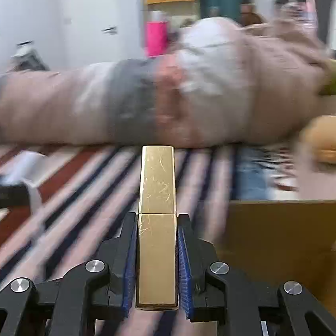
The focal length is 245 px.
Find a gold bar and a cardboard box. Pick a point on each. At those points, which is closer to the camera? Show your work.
Gold bar: at (157, 229), depth: about 10.5 cm
Cardboard box: at (284, 237), depth: about 20.2 cm
Compare the depths: 10.5 < 20.2
Closer to the camera: gold bar
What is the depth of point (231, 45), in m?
0.52
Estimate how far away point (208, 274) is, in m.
0.07
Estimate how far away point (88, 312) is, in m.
0.06
